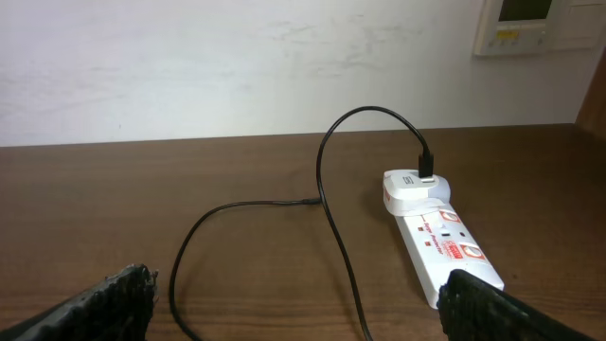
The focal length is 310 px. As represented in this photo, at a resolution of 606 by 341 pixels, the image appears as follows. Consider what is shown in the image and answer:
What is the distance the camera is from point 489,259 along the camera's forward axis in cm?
32.0

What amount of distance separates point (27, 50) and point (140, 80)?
19.3 cm

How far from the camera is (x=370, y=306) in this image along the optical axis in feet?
0.916

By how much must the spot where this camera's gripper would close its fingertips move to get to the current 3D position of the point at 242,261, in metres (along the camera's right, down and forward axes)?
(-0.062, 0.065, 0.238)

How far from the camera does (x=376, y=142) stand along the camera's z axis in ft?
1.891

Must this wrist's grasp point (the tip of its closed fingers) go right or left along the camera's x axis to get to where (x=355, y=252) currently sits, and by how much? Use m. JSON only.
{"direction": "right", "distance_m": 0.061}

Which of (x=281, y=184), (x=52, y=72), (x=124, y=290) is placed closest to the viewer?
(x=124, y=290)

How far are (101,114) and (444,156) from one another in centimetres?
64.7

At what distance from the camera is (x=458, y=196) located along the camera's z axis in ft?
1.375

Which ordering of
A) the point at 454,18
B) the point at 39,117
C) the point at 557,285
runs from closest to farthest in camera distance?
the point at 557,285, the point at 454,18, the point at 39,117

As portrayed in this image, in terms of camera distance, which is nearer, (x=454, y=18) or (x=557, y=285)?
(x=557, y=285)

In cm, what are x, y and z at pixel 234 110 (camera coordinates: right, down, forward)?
(-12.9, -11.6, 60.2)

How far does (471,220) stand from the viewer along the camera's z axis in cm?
37.5

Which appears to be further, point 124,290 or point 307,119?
point 307,119

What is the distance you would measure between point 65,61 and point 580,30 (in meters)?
0.894

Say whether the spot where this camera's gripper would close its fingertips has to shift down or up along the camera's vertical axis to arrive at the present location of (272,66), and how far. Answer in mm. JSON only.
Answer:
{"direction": "up", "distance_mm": 223}

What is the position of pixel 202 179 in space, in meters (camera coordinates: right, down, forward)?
(-0.156, 0.016, 0.488)

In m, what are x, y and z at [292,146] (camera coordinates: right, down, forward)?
(-0.015, -0.044, 0.579)

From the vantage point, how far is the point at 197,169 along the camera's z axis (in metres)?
0.516

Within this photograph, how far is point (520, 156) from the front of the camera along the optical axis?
507 millimetres

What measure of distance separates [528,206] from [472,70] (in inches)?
11.41

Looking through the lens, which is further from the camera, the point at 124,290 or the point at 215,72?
the point at 215,72

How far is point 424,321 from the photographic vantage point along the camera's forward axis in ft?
0.864

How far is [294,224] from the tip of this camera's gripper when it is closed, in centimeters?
28.8

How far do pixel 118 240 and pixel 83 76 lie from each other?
0.371m

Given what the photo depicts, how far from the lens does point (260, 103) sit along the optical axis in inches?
23.47

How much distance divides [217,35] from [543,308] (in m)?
0.571
